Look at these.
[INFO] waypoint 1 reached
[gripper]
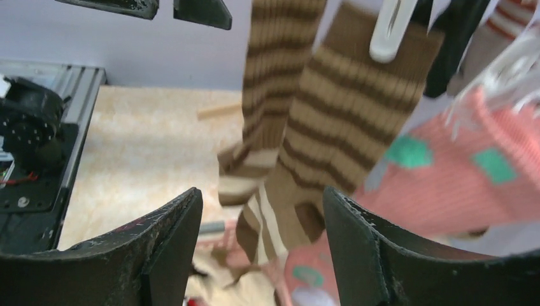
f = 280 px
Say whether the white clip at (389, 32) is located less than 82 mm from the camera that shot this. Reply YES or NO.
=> NO.
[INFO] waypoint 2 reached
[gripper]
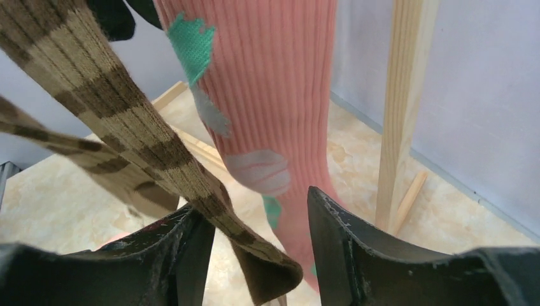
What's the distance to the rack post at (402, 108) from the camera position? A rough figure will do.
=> 150 mm.
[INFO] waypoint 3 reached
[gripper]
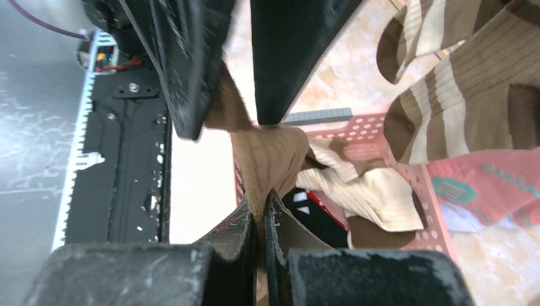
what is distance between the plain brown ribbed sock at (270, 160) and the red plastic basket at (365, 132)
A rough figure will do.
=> 259 mm.
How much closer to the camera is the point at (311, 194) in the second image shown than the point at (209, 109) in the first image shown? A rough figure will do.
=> 511 mm.
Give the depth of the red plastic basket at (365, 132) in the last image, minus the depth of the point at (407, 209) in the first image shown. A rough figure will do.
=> 152 mm.
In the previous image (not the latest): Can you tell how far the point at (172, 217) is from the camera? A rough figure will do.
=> 101 mm.
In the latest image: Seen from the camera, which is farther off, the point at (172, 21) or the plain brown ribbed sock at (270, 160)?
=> The plain brown ribbed sock at (270, 160).
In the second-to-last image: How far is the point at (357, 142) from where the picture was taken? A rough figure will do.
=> 478 mm.
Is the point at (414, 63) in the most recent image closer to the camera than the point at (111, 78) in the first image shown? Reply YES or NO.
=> YES.
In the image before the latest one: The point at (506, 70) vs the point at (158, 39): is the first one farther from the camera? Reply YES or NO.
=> NO.
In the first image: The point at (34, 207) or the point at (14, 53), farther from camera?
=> The point at (14, 53).
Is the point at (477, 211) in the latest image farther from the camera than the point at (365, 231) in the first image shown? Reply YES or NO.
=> YES.
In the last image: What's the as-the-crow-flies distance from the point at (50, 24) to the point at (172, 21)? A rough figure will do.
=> 536 mm.
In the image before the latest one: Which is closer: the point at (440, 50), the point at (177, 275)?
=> The point at (177, 275).
